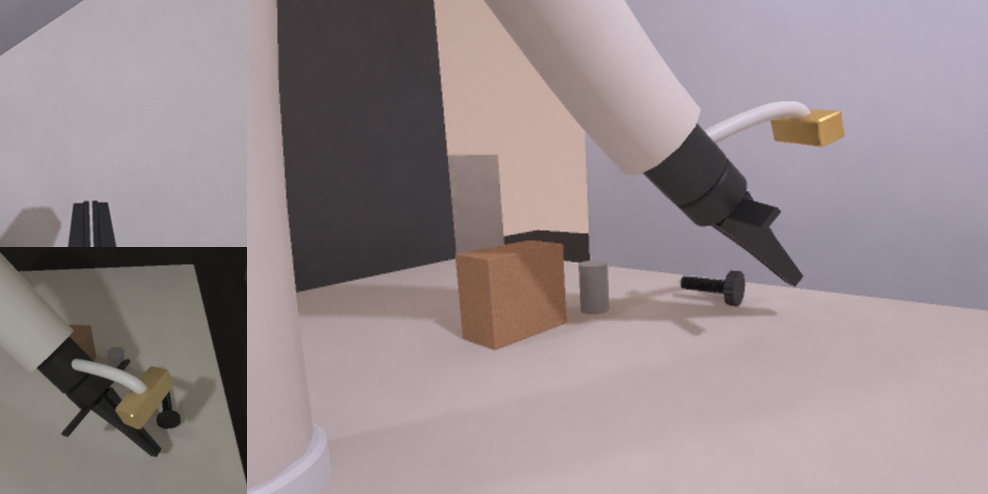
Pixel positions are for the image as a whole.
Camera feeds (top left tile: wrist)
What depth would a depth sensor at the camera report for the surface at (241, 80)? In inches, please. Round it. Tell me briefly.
Depth: 7 in.
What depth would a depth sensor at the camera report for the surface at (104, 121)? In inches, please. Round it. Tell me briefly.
Depth: 7 in.
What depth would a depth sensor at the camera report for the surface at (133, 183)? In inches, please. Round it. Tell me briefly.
Depth: 7 in.
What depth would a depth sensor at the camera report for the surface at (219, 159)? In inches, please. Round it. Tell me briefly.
Depth: 7 in.
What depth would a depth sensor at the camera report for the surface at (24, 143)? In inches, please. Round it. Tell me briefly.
Depth: 7 in.
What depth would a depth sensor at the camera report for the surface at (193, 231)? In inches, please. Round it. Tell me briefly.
Depth: 6 in.
